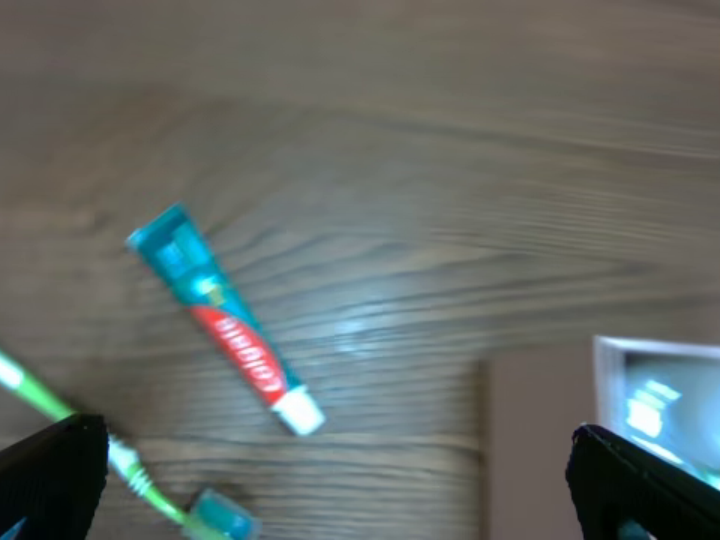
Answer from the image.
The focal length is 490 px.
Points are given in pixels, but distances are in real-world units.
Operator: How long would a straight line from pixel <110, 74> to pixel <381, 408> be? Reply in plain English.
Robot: Taking depth into account, pixel <110, 74> and pixel <381, 408> are 26.3 centimeters apart.
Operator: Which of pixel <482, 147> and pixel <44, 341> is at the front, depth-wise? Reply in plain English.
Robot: Depth-wise, of pixel <482, 147> and pixel <44, 341>, the nearer is pixel <44, 341>.
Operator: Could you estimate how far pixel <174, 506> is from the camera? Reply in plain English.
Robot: Measured from the camera, pixel <174, 506> is 23.9 centimeters away.
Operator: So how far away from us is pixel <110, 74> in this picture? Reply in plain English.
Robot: The distance from the camera to pixel <110, 74> is 29.3 centimeters.
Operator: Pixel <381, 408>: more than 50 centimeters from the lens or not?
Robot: no
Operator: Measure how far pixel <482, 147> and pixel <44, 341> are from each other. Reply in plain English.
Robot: The distance separating pixel <482, 147> and pixel <44, 341> is roughly 30.3 centimeters.
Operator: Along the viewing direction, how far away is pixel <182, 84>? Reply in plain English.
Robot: The depth of pixel <182, 84> is 30.4 centimeters.
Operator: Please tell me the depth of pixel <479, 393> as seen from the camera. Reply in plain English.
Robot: The distance from the camera to pixel <479, 393> is 30.8 centimeters.
